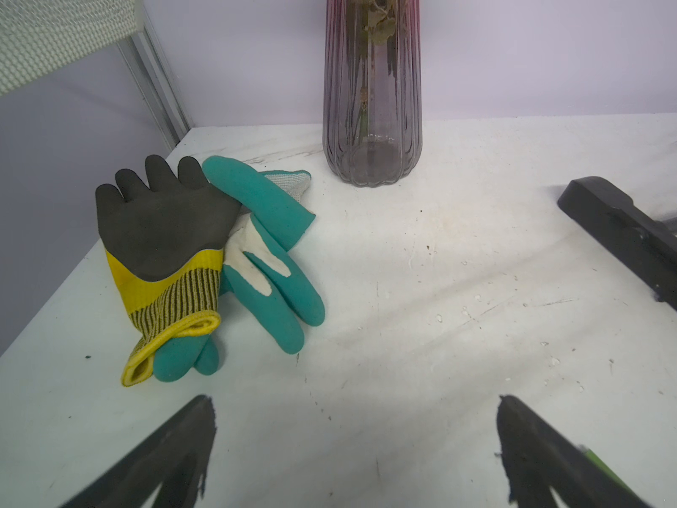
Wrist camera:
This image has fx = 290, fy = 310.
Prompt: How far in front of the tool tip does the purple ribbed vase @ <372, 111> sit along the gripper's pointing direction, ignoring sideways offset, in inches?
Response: 8.1in

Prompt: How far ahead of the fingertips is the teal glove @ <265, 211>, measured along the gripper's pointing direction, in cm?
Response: 13.9cm

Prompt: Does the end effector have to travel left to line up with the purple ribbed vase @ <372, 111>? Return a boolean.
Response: false

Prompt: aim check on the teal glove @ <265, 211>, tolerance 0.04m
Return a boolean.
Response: false

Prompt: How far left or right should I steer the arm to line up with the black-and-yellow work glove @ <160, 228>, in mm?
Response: left 147mm

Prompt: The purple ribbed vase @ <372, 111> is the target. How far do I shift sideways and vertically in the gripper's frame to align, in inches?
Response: right 0.5in; up 3.1in

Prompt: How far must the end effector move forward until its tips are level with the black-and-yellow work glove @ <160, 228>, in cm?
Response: 13.4cm

